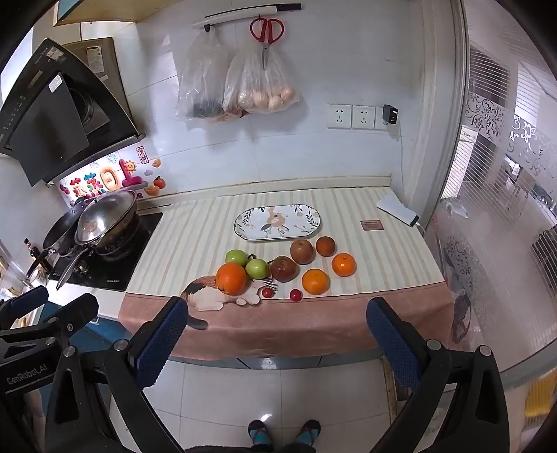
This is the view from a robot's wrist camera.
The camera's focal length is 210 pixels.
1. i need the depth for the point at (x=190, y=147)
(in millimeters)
712
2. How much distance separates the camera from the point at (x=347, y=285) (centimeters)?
51.8
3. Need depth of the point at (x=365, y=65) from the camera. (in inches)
19.0
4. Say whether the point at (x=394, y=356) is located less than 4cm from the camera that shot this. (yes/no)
No
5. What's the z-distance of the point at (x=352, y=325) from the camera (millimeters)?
448
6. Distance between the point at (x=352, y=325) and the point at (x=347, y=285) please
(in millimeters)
108
